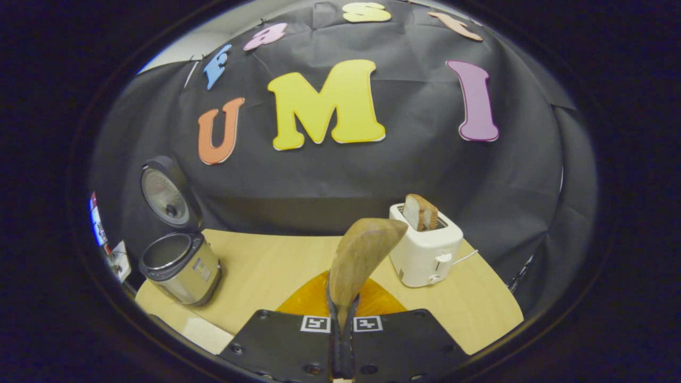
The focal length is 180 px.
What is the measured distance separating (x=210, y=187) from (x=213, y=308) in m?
0.59

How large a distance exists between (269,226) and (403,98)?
2.231 feet

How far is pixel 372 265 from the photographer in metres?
0.09

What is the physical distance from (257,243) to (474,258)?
0.74 meters

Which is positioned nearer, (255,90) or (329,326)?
(329,326)

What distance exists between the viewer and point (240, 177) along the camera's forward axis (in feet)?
1.92

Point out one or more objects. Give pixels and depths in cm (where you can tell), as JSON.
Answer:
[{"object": "open rice cooker", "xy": [181, 266]}, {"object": "wooden spoon", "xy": [362, 255], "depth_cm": 9.0}]

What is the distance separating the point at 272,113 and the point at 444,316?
0.79 m

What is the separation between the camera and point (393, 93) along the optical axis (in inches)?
14.69

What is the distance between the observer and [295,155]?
0.52 meters

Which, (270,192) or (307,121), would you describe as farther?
(270,192)

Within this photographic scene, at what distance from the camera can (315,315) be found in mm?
79

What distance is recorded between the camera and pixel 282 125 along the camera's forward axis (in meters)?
0.49

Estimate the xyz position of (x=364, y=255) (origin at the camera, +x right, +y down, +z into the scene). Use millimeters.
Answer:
(14, 29, 90)

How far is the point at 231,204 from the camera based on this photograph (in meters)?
0.64

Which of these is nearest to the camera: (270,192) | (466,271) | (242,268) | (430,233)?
(430,233)

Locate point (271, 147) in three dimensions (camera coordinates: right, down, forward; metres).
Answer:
(-0.220, -0.226, 0.523)

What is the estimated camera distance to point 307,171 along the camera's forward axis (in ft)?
1.72
